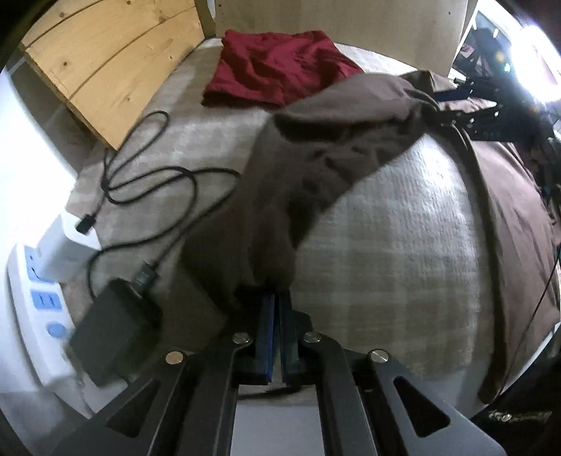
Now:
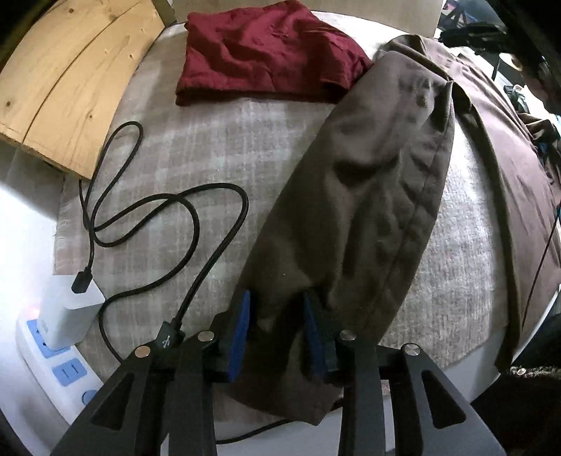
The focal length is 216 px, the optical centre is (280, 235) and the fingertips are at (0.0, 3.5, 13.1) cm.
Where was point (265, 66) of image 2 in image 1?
[280, 84]
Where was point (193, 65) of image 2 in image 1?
[220, 73]
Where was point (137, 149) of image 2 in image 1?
[160, 134]
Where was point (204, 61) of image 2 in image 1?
[231, 72]
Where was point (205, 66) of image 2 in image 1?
[231, 76]
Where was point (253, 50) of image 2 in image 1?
[273, 69]
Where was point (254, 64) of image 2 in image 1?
[271, 81]
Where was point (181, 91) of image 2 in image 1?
[206, 93]
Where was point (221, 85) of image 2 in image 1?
[240, 93]
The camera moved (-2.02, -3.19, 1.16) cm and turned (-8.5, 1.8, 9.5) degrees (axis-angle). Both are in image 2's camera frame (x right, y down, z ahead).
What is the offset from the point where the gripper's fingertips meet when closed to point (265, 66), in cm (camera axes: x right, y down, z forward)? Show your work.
In image 1: (280, 84)
Lens distortion: too large to triangulate
Depth by eye ≈ 15.2 cm
Right of the camera ≈ -1.4 cm
Down from the camera ≈ -15.4 cm
Offset = (right, down, depth) − fingertips = (-1.4, -15.4, 15.2) − (0.0, 3.5, 13.1) = (-1.4, -18.9, 2.1) cm
Is that point where the fingertips would close? no
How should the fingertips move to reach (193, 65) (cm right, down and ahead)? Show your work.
In image 1: (220, 73)
Lens distortion: too large to triangulate
Depth by eye ≈ 14.6 cm
Right of the camera ≈ -8.4 cm
Down from the camera ≈ -16.4 cm
Offset = (right, down, depth) − fingertips = (-8.4, -16.4, 14.6) − (0.0, 3.5, 13.1) = (-8.4, -19.9, 1.5) cm
Is that point where the fingertips would close? no
